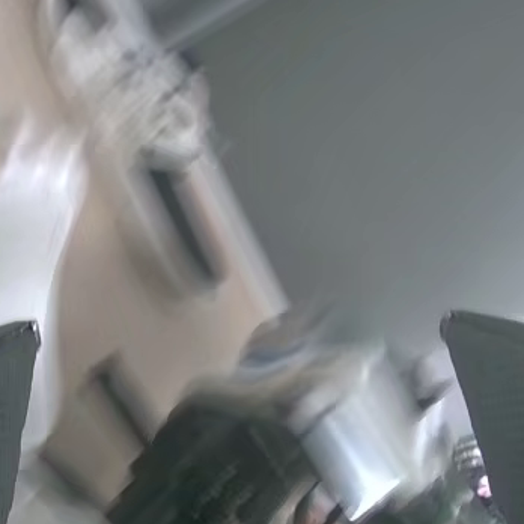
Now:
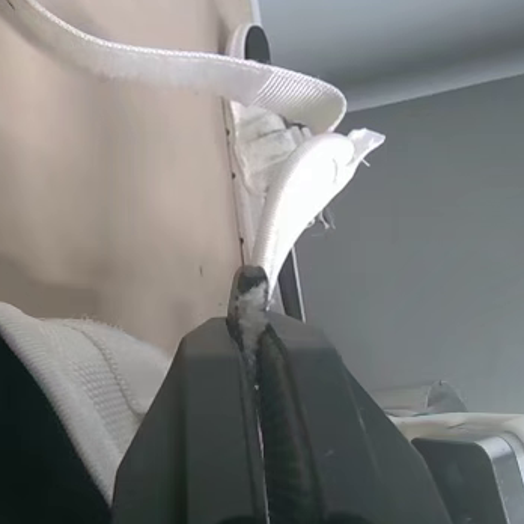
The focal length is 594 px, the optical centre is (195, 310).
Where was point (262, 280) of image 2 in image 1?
moved
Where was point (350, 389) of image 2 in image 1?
on the gripper
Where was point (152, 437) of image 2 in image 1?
on the gripper
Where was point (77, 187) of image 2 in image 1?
out of view
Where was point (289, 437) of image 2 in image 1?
on the gripper
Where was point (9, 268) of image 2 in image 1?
out of view
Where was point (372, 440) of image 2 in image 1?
on the gripper
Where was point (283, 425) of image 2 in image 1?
on the gripper
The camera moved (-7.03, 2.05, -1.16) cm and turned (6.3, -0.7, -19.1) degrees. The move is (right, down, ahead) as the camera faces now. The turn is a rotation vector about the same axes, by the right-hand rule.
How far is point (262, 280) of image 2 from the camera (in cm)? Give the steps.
Same point in image 1: it moved, so can't triangulate
Depth by eye: about 9.1 cm
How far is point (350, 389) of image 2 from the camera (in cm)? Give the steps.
Same point in image 1: it moves with the camera, so can't triangulate
Depth by eye: about 6.7 cm
